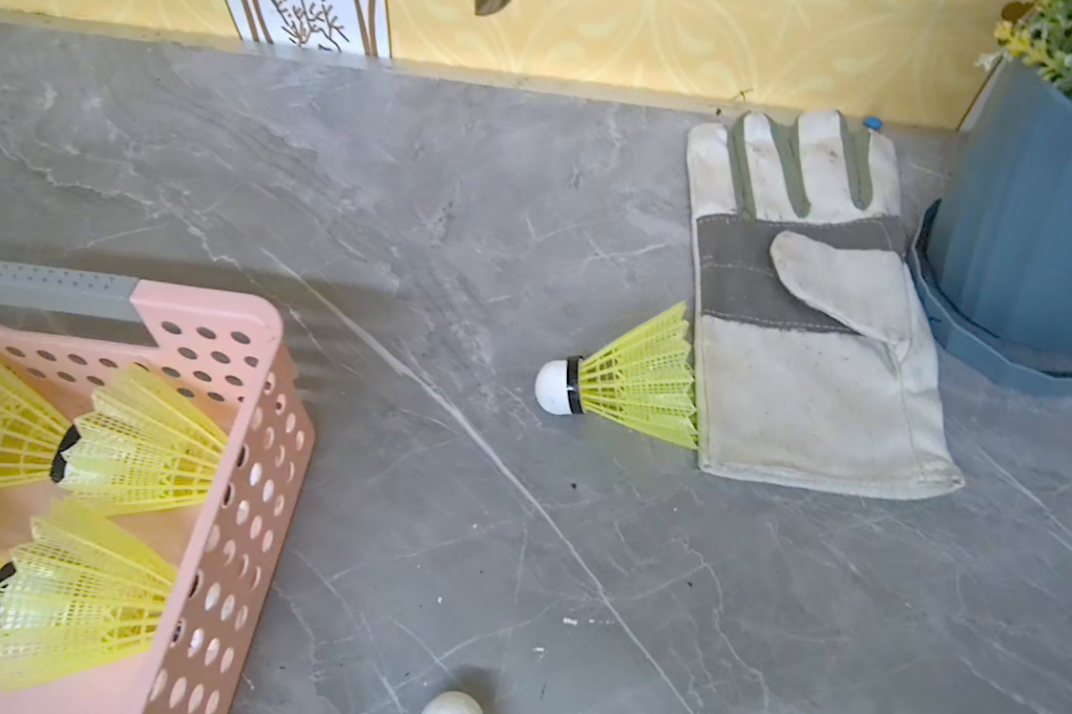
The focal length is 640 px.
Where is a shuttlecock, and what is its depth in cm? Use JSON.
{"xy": [628, 383], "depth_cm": 30.1}
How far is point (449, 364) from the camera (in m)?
0.351
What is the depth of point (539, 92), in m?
0.470
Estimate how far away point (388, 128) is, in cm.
44.3
